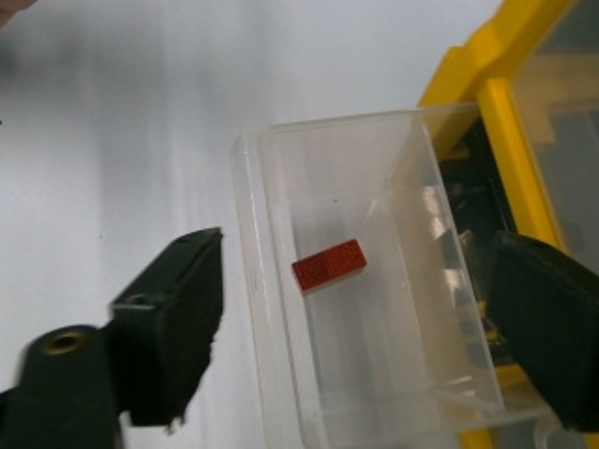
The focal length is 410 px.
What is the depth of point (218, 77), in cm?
28.5
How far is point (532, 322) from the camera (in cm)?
8.8
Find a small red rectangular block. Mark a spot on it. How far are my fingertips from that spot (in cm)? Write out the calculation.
Where the fingertips would meet: at (347, 248), depth ≈ 11.2 cm
Small red rectangular block: at (328, 264), depth ≈ 20.1 cm
Forward = object depth - fingertip depth = 20.1 - 11.2 = 8.9 cm
Right of the fingertips ≈ -0.3 cm
Down from the fingertips ≈ 1.3 cm
Straight-line distance = √(forward² + right² + down²) = √(8.9² + (-0.3)² + 1.3²) = 9.0 cm
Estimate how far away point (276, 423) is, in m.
0.13
